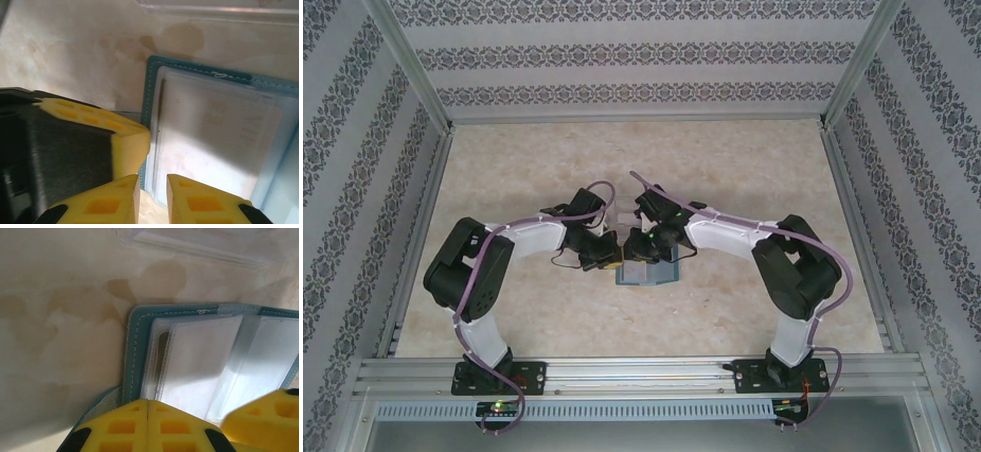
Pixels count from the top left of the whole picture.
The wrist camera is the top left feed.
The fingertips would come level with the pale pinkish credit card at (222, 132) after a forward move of 1.5 centimetres.
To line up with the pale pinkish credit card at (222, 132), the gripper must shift right.
